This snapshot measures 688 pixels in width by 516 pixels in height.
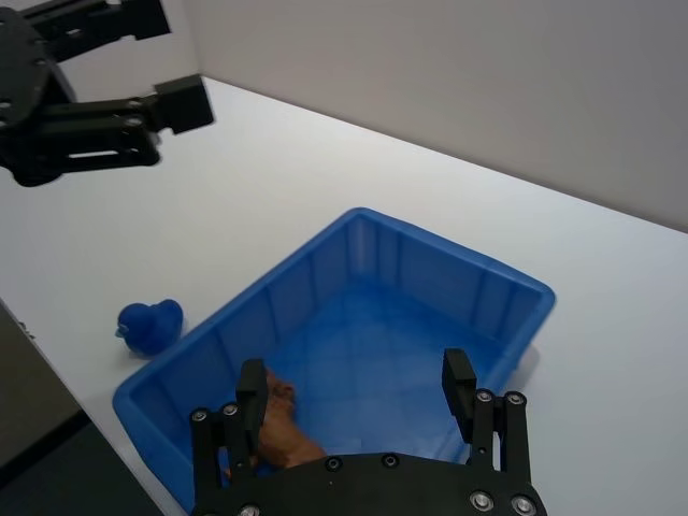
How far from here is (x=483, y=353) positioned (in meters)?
0.335

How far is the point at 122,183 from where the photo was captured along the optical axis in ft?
1.848

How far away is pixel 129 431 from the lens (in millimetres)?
231

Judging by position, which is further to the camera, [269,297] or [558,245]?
[558,245]

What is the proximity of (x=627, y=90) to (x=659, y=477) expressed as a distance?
0.339m

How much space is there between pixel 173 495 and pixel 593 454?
0.260 m

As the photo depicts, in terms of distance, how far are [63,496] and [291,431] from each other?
0.915 meters

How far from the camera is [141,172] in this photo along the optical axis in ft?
1.902

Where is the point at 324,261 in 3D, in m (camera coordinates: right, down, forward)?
(-0.015, 0.003, 0.355)

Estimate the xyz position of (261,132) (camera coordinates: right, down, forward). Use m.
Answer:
(-0.123, -0.193, 0.649)

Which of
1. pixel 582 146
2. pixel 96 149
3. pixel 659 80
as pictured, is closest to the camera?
pixel 96 149

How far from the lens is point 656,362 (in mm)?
324

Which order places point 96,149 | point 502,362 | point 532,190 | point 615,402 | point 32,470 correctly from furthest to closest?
point 32,470 > point 532,190 > point 615,402 > point 502,362 > point 96,149

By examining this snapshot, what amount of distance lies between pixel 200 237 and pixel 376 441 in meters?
0.301

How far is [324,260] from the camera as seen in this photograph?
0.354 metres

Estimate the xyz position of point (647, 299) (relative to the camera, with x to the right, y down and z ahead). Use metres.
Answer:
(0.268, 0.036, 0.368)

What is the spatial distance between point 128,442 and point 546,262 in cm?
38.9

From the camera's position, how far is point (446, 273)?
1.109 ft

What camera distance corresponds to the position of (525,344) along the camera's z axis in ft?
0.859

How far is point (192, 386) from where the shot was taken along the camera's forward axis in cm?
29.0

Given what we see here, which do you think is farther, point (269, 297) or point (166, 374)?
point (269, 297)

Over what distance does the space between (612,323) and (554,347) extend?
60mm

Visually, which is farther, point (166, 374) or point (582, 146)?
point (582, 146)
